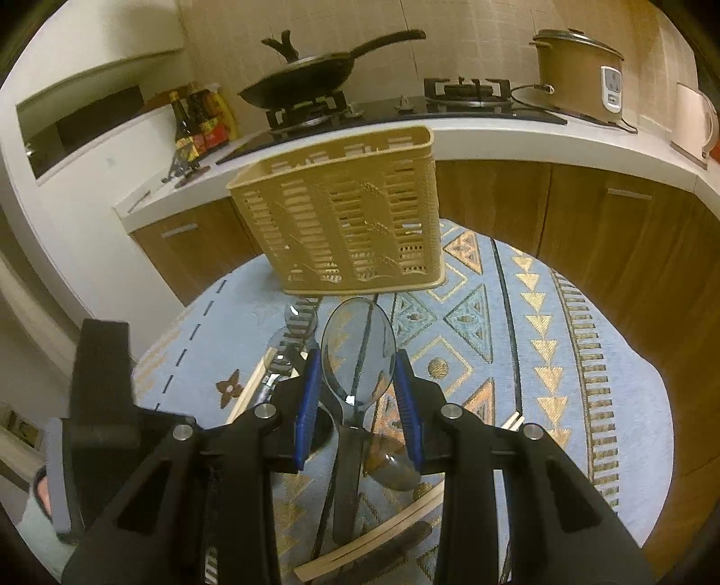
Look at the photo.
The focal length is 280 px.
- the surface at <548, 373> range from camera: 177 mm
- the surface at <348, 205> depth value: 216 mm
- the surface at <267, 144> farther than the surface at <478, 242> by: 173 mm
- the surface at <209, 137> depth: 727 mm
